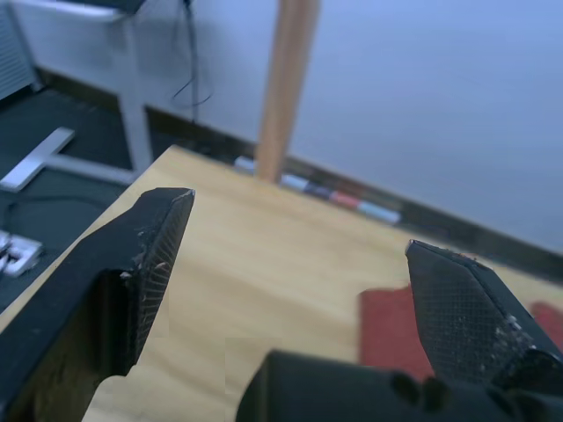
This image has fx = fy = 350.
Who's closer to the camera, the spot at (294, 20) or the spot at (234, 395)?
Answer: It looks like the spot at (234, 395) is nearer.
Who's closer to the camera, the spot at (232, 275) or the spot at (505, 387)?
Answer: It looks like the spot at (505, 387) is nearer.
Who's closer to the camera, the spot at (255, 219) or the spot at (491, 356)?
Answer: It looks like the spot at (491, 356) is nearer.
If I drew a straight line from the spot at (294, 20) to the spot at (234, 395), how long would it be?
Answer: Roughly 24.8 cm in a straight line.
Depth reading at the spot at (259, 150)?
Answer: The spot at (259, 150) sits about 31.5 cm away.
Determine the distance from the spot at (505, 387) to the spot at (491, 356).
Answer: Somewhere around 0.6 cm.
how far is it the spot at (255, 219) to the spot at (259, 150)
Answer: Around 6.5 cm, point to point.
